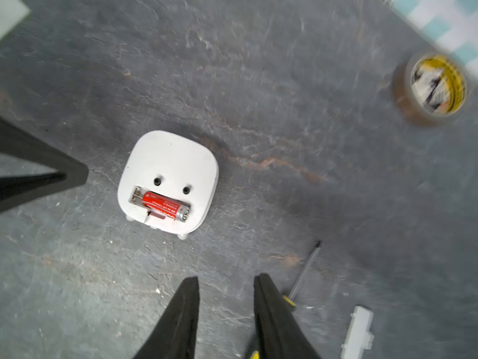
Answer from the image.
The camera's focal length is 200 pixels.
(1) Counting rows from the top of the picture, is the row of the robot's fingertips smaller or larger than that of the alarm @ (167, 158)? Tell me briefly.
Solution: The row number is larger for the robot's fingertips.
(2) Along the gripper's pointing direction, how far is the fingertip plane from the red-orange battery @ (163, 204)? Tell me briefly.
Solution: Something like 10.0 cm.
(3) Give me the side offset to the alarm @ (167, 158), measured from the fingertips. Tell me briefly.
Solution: Looks like 6.0 cm left.
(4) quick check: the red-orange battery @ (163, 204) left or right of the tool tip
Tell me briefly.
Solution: Hmm, left.
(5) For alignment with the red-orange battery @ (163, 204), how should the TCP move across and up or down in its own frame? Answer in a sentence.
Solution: It's 6.1 cm left and 2.2 cm down in the gripper's frame.
